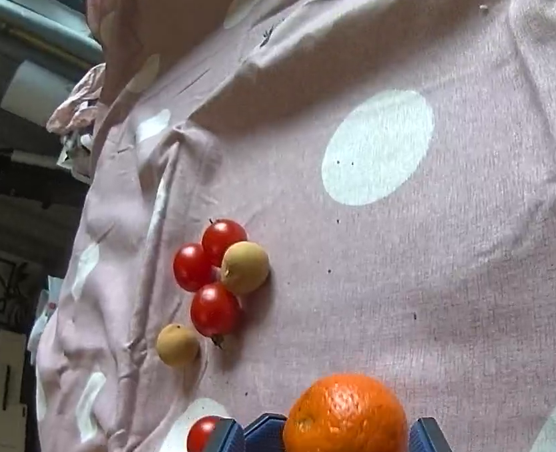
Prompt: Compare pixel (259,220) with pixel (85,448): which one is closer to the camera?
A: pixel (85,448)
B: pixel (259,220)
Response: B: pixel (259,220)

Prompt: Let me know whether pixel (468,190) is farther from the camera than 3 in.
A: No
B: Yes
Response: B: Yes

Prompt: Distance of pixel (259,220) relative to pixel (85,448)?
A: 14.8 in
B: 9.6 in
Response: B: 9.6 in

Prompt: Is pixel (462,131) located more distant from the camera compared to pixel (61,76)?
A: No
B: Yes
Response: A: No

